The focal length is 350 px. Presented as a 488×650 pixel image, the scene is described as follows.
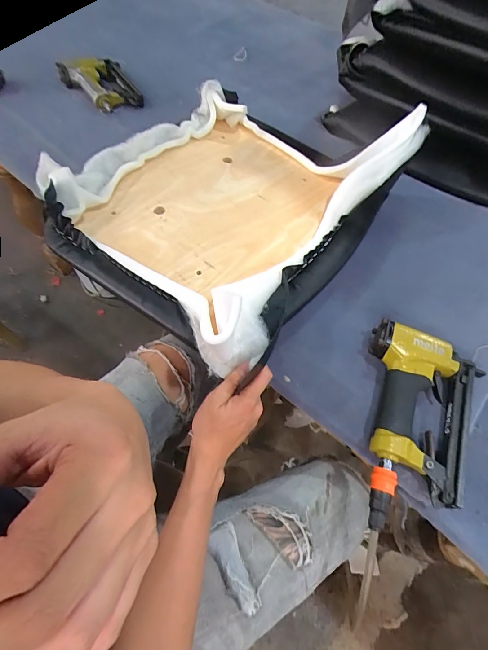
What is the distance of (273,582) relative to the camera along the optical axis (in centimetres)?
39.2

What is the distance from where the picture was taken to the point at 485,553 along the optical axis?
1.302 feet

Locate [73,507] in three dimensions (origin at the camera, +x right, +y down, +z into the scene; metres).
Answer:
(-0.059, 0.063, 0.119)

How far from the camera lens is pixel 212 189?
57.6cm

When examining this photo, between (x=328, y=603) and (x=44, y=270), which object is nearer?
(x=328, y=603)

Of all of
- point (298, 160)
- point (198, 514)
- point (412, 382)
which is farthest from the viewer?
point (298, 160)

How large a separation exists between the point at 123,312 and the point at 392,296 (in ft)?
3.631

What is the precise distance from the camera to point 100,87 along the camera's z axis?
767mm

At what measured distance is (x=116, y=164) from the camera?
57.7 centimetres

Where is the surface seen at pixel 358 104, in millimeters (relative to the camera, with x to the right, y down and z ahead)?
(242, -465, 730)

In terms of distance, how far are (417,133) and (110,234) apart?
0.490m

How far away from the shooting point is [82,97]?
76.6cm

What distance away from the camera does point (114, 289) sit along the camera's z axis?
1.633 ft

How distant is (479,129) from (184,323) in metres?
0.604

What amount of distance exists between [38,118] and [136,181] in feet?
1.156

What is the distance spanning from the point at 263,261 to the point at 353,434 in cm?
26.0

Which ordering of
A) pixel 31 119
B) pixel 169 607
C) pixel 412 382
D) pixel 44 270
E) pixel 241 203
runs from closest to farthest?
pixel 169 607 → pixel 412 382 → pixel 241 203 → pixel 31 119 → pixel 44 270

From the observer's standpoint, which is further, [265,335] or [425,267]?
[425,267]

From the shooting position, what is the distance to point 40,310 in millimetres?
1378

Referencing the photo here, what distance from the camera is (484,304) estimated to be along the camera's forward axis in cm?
53.8

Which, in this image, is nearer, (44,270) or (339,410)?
(339,410)

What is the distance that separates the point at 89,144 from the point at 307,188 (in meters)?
0.454

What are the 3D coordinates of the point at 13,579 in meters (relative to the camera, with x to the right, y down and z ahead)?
(-0.068, 0.075, 0.103)
